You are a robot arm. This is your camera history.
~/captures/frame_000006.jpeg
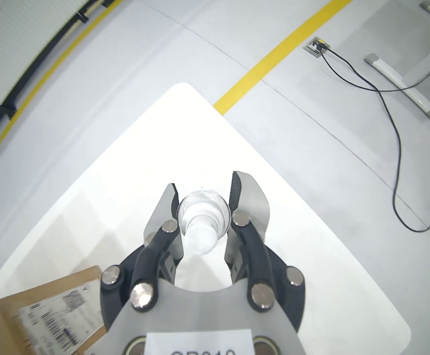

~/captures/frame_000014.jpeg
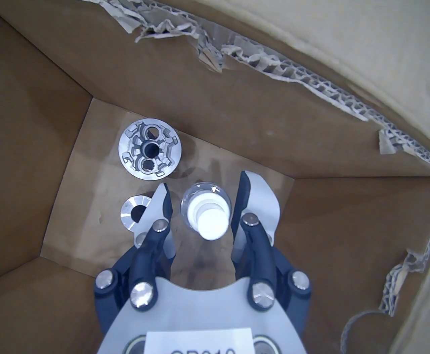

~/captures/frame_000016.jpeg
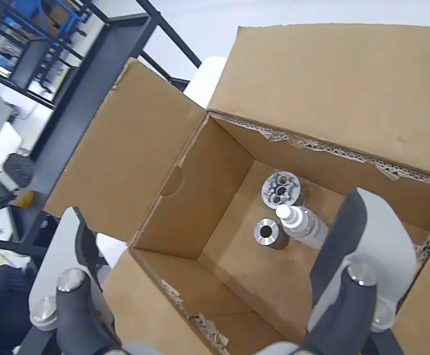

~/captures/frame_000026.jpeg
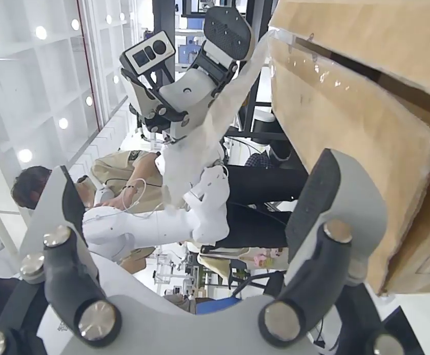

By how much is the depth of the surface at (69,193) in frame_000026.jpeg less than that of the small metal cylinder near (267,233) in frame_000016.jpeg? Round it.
0.29 m

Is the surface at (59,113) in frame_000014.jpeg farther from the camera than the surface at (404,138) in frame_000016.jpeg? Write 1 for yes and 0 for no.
0

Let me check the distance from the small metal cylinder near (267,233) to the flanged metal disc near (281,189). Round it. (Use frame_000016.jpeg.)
About 0.07 m

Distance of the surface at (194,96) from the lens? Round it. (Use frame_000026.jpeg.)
About 0.25 m

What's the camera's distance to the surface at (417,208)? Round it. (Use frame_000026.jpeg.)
About 0.12 m

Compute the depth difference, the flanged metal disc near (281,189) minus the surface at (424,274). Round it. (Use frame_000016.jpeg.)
About 0.21 m

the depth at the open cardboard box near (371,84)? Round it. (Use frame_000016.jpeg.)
About 0.23 m

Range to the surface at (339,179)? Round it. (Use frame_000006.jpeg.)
About 0.78 m

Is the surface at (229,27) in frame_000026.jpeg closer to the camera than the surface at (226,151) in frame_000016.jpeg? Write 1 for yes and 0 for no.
1

